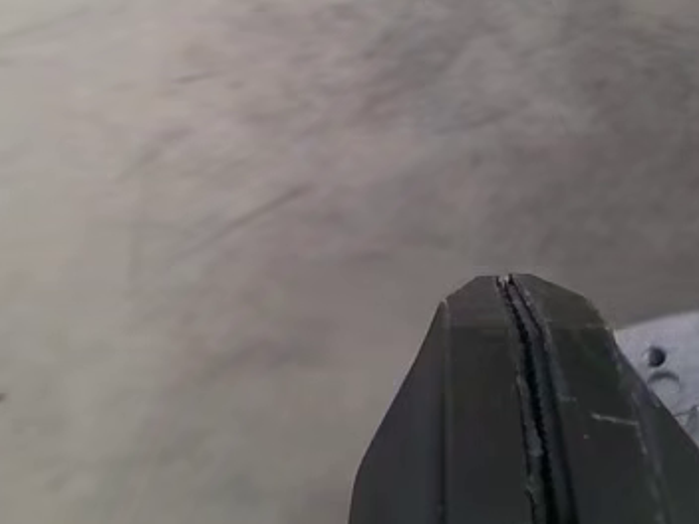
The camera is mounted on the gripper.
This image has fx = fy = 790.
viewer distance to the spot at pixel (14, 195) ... 0.169 m
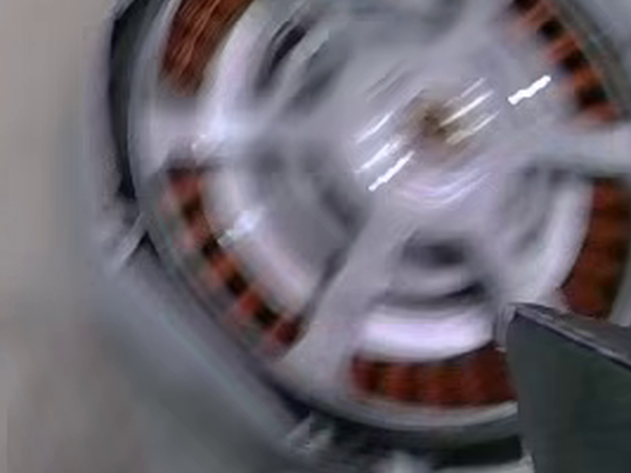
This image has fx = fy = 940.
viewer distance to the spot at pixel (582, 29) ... 0.164 m
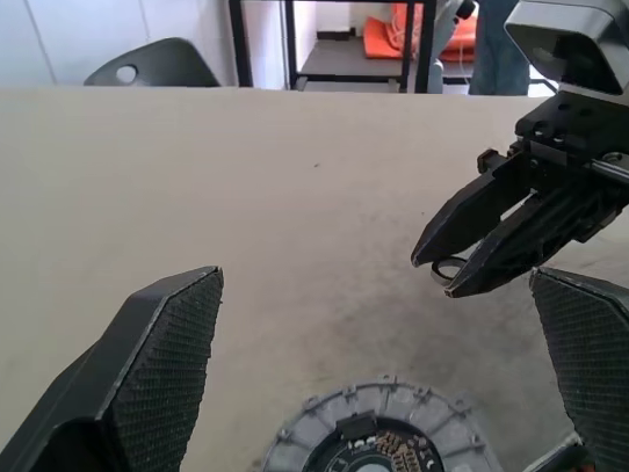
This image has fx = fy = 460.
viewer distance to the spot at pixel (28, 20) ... 0.766 m
